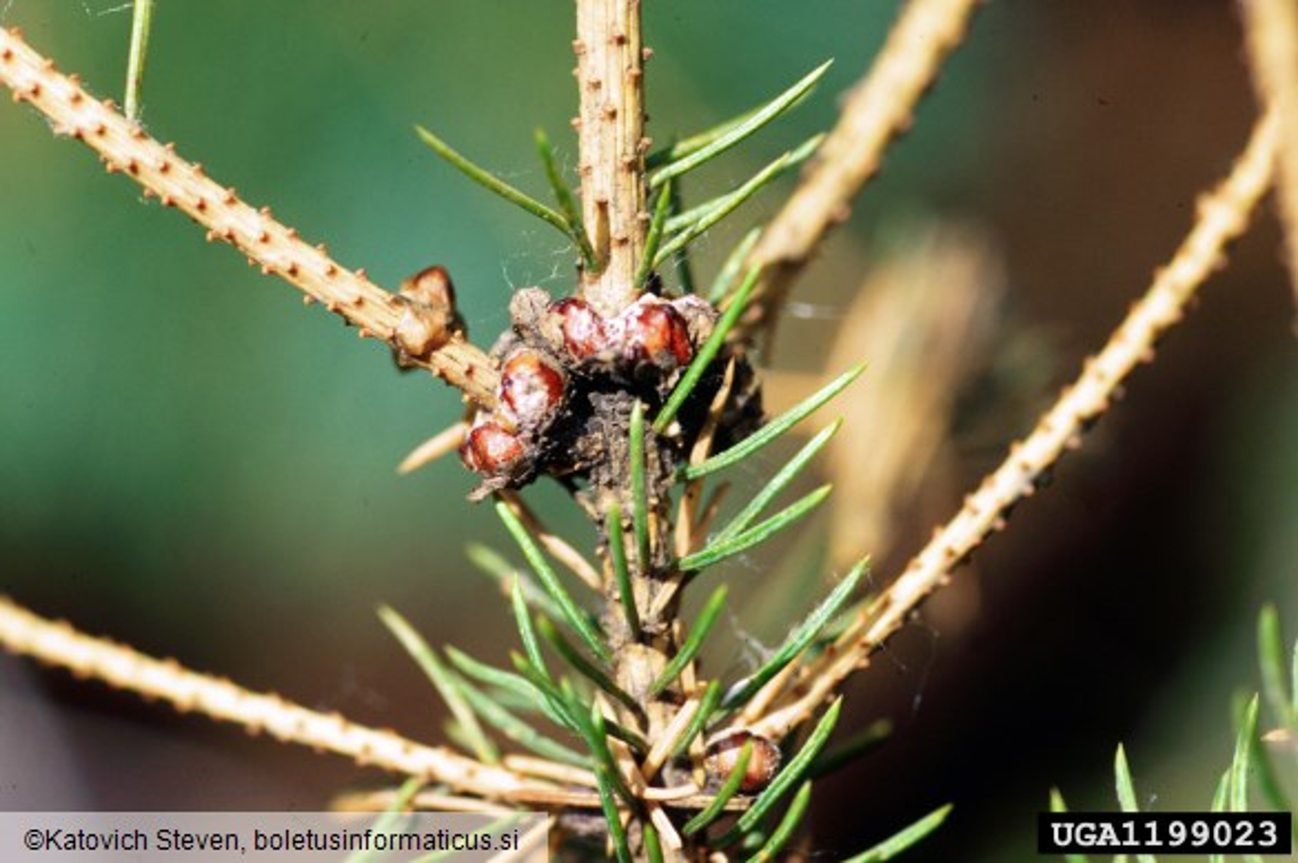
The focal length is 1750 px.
Query: More than 0.045 m between the camera and the glossy brown scale near (531, 389)?
Result: yes
Query: What distance separates the bare twig near (1046, 433) from the glossy brown scale near (531, 389)? Answer in m. Round it. Just the number.
Result: 0.03
Query: how far away is the cluster of scale insects from the camera in this shot
Answer in m. Round it. Just the number.
Result: 0.09
Query: Kindly provide the distance between the point at (591, 32) and the cluster of scale insects near (589, 387). Answer in m. Round it. Just the number.
Result: 0.02
Query: How far do you reckon the point at (116, 114) is from the point at (668, 704)? Answer in m. Round it. Just the number.
Result: 0.04
Query: What's the camera depth reading for the point at (668, 704)? Answer in m. Round it. Just the number.
Result: 0.09
